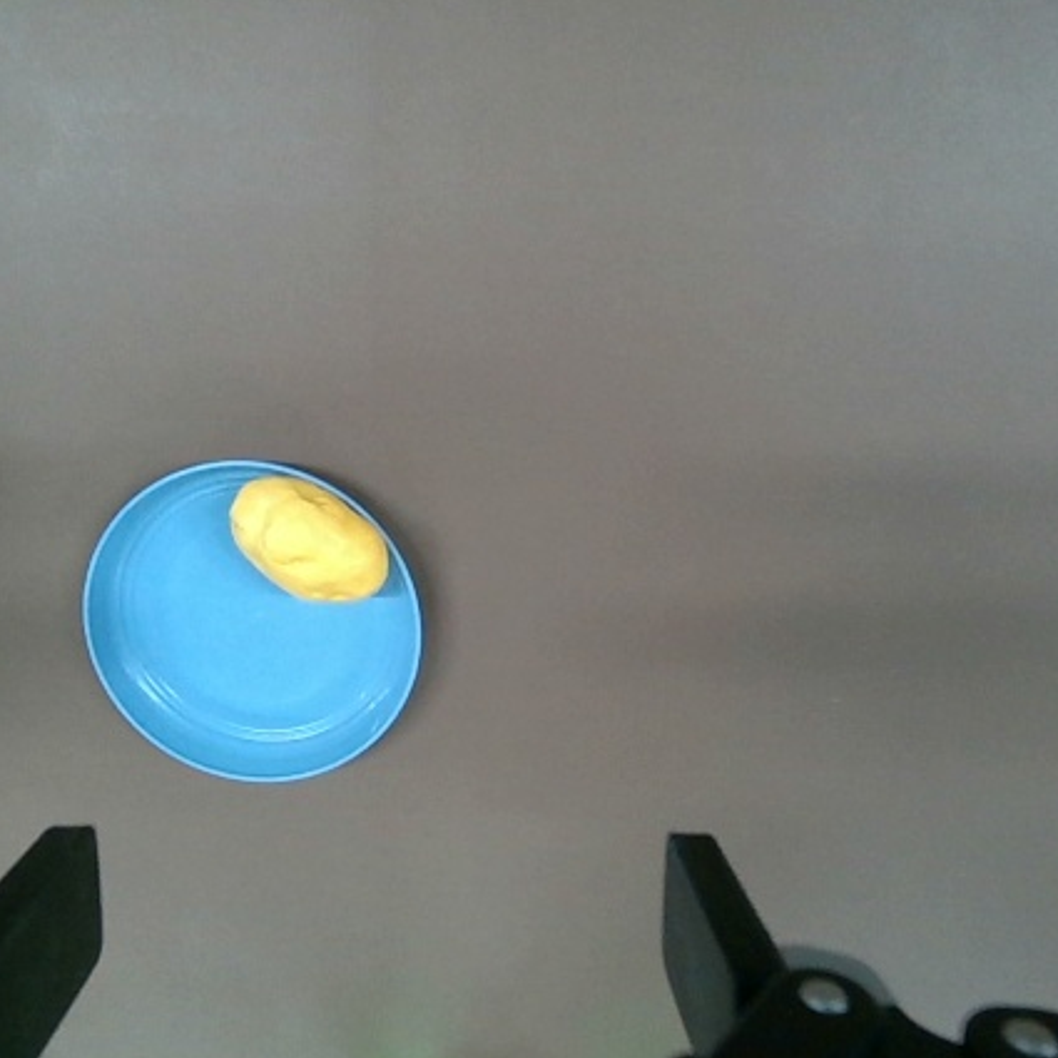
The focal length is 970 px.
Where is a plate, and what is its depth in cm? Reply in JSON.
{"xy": [262, 685], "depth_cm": 58.1}
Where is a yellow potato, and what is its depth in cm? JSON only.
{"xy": [294, 531], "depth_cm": 50.3}
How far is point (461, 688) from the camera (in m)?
0.579
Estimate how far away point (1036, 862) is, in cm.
58.6
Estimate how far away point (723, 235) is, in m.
0.507
